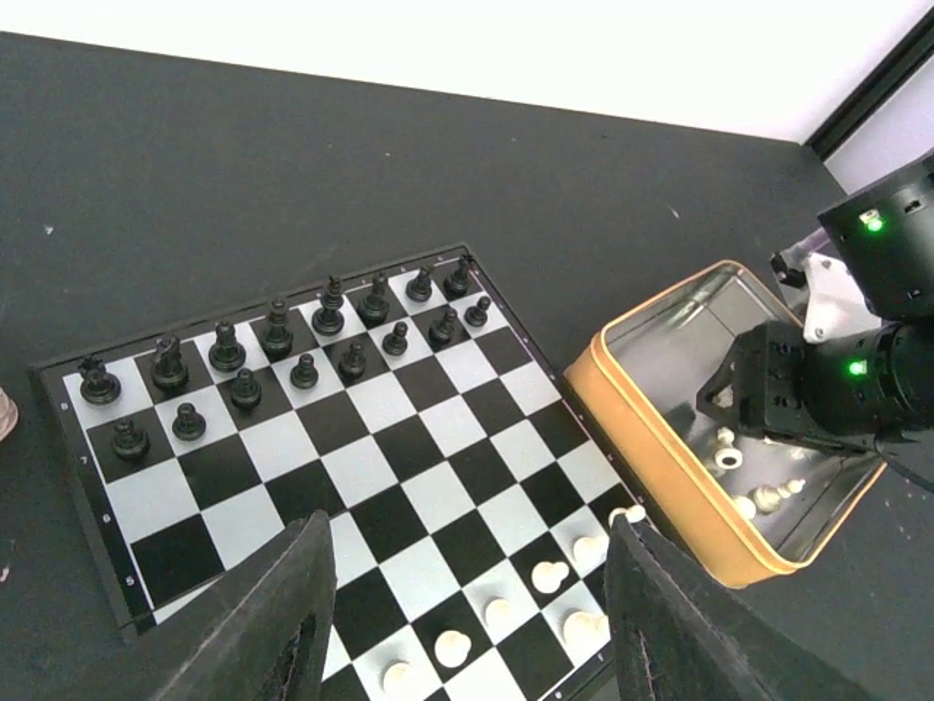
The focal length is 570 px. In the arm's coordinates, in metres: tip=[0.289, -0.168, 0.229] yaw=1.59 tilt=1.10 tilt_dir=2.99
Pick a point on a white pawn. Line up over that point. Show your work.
White pawn: pixel (453, 646)
Spot straight below the gripper: (328, 682)
Gap right in the image ≈ 0.056 m
Gap up in the image ≈ 0.018 m
Image right, in the arm's axes = (cos(yaw), sin(yaw)) = (cos(1.59), sin(1.59)) = (-0.019, 1.000)
Image up, in the arm's axes = (-sin(yaw), cos(yaw)) = (-1.000, -0.019)
Move = gap right * image right + gap up * image up = 0.056 * (-0.019, 1.000) + 0.018 * (-1.000, -0.019) = (-0.019, 0.056) m
New position = tip + move = (0.289, -0.168) + (-0.019, 0.056) = (0.270, -0.112) m
Distance to move = sqrt((-0.019)^2 + 0.056^2) = 0.059 m
Lined up already (within 0.02 m)? 0.059 >= 0.02, so no
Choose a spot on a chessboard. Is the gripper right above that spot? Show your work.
Chessboard: pixel (384, 397)
Spot straight below the gripper: (328, 682)
Gap right in the image ≈ 0.010 m
Gap up in the image ≈ 0.149 m
Image right, in the arm's axes = (cos(yaw), sin(yaw)) = (cos(1.59), sin(1.59)) = (-0.019, 1.000)
Image up, in the arm's axes = (-sin(yaw), cos(yaw)) = (-1.000, -0.019)
Move = gap right * image right + gap up * image up = 0.010 * (-0.019, 1.000) + 0.149 * (-1.000, -0.019) = (-0.149, 0.007) m
New position = tip + move = (0.289, -0.168) + (-0.149, 0.007) = (0.140, -0.161) m
Distance to move = sqrt((-0.149)^2 + 0.007^2) = 0.149 m
Lined up (within 0.02 m)? 0.149 >= 0.02, so no
